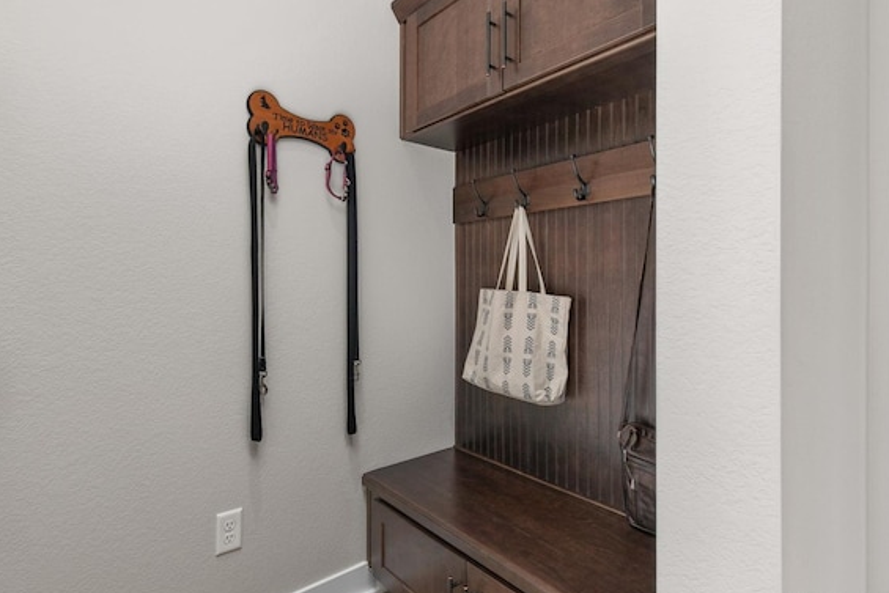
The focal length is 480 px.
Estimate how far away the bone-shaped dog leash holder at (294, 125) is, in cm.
152.8
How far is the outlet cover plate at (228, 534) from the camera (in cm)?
142.8
